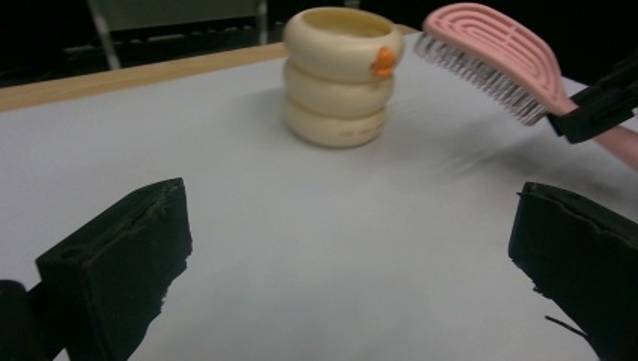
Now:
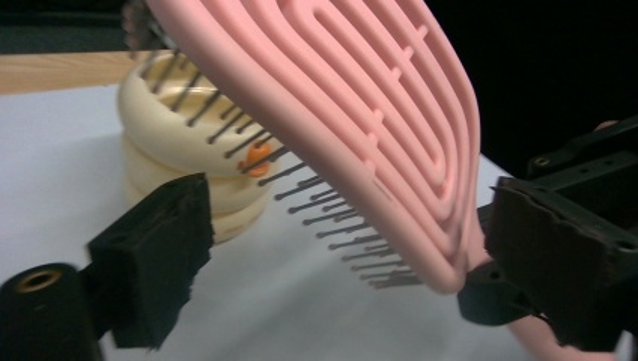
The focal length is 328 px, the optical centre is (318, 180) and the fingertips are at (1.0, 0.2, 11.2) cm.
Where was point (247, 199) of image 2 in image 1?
[379, 101]
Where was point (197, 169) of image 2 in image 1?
[343, 72]
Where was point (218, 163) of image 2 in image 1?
[358, 64]
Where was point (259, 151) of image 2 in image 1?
[386, 54]
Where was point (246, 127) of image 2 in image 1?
[374, 38]
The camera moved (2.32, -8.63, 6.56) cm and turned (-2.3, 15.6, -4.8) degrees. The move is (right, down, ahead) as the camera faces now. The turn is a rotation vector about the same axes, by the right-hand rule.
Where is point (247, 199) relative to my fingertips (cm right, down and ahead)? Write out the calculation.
Same point in image 1: (379, 101)
Lens distortion: small
Corrected for the turn = (379, 101) rotated by (2.3, -15.6, 4.8) degrees = (296, 90)
Shift in y = 90 - 199 = -109 px
Pixels from centre = 90 - 180 = -90 px
Depth = (focal length · move down - pixels from centre · move ahead) / shift = (328 · (-8.63) - (-90) · 6.56) / (-109) = (-2830.64 - (-590.4)) / (-109) = -2240.24 / (-109) = 20.6 cm
Right of the camera = (x - centre x) · depth / focal length = (247 - 318) · 20.6 / 328 = -4.5 cm
Down from the camera = (y - centre y) · depth / focal length = (199 - 180) · 20.6 / 328 = 1.2 cm
Offset = (right, down, depth) - fingertips = (-4.5, 1.2, 20.6) - (1.0, 0.2, 11.2) = (-5.5, 1.0, 9.4) cm
Would closing now pinch that exact spot? no
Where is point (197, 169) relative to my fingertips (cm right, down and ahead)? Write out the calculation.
Same point in image 1: (343, 72)
Lens distortion: small
Corrected for the turn = (343, 72) rotated by (2.3, -15.6, 4.8) degrees = (263, 54)
Shift in y = 54 - 169 = -115 px
Pixels from centre = 54 - 180 = -126 px
Depth = (focal length · move down - pixels from centre · move ahead) / shift = (328 · (-8.63) - (-126) · 6.56) / (-115) = (-2830.64 - (-826.56)) / (-115) = -2004.08 / (-115) = 17.4 cm
Right of the camera = (x - centre x) · depth / focal length = (197 - 318) · 17.4 / 328 = -6.4 cm
Down from the camera = (y - centre y) · depth / focal length = (169 - 180) · 17.4 / 328 = -0.6 cm
Offset = (right, down, depth) - fingertips = (-6.4, -0.6, 17.4) - (1.0, 0.2, 11.2) = (-7.4, -0.8, 6.2) cm
Would closing now pinch that exact spot? no
